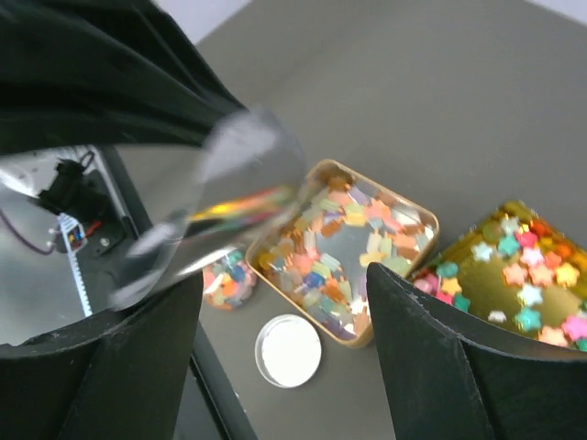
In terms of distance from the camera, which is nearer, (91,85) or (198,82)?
(91,85)

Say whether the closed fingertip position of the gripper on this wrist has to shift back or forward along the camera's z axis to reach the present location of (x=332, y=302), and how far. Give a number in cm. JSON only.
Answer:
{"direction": "forward", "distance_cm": 30.6}

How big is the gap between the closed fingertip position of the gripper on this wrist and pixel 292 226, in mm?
367

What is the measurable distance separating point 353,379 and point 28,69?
1.376ft

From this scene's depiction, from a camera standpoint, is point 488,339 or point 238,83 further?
point 238,83

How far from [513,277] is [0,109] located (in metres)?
0.454

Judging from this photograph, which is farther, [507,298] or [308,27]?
[308,27]

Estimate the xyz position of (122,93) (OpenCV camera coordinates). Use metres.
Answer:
(-0.064, -0.049, 0.133)

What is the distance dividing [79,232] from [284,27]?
56.3cm

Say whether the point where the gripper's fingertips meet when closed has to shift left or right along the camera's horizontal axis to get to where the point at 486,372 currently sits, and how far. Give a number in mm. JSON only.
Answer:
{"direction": "right", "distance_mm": 36}

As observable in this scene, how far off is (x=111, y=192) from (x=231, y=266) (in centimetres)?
33.8

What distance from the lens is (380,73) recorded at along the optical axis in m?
0.592

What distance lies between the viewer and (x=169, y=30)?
16.9 centimetres

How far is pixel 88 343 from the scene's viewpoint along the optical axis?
0.232ft

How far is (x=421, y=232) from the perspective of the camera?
0.456m

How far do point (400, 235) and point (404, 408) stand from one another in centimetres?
38.3

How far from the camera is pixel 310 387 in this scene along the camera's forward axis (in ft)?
1.423

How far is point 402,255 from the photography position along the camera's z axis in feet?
1.491

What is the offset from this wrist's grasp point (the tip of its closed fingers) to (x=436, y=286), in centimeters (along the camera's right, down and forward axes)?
(17.0, 5.4, 26.8)

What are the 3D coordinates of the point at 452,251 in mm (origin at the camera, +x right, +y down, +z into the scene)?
(187, 34, 419)

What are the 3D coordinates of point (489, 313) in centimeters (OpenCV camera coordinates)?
(21.9, 10.2, 39.8)

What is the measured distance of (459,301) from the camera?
15.99 inches

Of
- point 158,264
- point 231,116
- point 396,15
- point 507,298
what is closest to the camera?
point 158,264

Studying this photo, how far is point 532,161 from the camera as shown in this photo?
17.92 inches

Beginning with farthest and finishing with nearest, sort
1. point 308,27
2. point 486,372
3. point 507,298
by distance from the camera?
1. point 308,27
2. point 507,298
3. point 486,372

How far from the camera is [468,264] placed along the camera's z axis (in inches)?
16.69

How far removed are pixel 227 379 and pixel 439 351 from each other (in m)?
0.453
